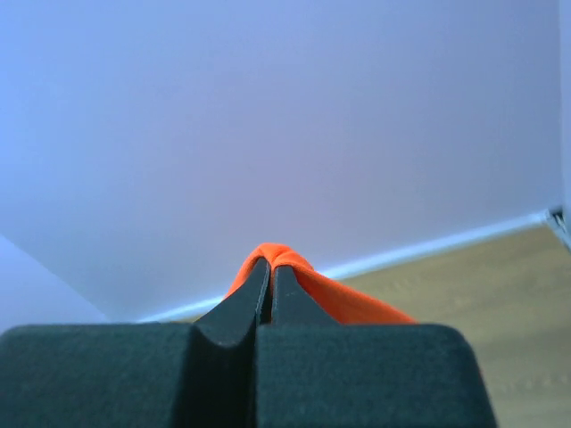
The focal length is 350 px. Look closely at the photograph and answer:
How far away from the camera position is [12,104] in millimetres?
642

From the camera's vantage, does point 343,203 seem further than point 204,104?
Yes

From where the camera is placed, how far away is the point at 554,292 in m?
0.58

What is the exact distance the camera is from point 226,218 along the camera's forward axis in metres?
0.78

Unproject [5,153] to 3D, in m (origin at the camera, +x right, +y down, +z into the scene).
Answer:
(-0.582, -0.128, 0.714)

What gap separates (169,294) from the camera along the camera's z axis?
96.2cm

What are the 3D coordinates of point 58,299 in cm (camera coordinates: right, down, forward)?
(-61.3, 22.3, 92.6)

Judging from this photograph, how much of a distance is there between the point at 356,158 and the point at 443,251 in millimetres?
284

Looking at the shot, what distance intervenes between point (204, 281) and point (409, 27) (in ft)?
2.36

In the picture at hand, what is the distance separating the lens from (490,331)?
57.5 centimetres

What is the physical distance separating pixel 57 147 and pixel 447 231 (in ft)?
2.71

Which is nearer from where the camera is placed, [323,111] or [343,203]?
[323,111]

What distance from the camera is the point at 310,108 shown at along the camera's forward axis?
610 mm

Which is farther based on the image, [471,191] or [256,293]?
[471,191]

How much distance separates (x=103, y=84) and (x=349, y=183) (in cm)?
48.5

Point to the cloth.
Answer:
[348,304]

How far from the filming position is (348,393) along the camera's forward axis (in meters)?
0.03

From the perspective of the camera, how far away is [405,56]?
54.7cm
